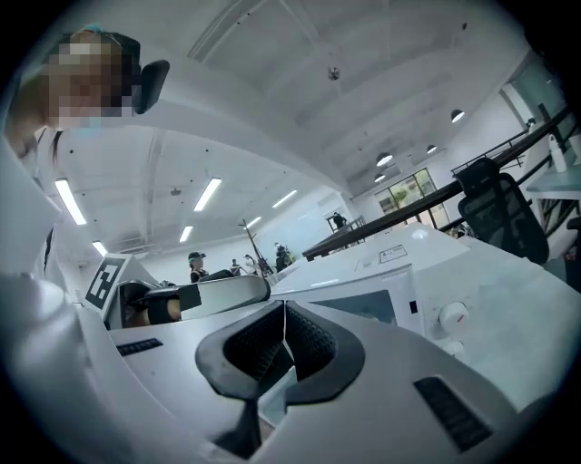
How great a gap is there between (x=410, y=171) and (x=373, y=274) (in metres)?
6.75

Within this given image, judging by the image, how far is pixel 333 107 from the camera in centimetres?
231.8

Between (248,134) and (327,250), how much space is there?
1263 millimetres

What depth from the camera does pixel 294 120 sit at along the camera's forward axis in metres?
2.45

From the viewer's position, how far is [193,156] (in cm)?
233.7

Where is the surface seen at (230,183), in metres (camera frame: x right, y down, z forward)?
(-1.721, -1.444, 3.712)

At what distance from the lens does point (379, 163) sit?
3234 mm

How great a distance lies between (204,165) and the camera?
2.71 m

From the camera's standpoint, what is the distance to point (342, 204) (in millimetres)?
4883

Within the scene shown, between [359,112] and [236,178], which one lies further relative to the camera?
[236,178]

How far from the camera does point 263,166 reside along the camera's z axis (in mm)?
3727

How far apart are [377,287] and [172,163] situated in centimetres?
357.2

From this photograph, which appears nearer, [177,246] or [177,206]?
[177,206]

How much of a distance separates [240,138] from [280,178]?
3.68 m

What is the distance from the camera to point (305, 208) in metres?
5.46

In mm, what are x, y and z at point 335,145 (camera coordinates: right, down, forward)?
(1321, -2500, 3431)

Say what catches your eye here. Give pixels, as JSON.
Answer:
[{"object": "round knob", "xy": [452, 314]}]

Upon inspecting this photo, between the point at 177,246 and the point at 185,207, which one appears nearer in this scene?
the point at 185,207
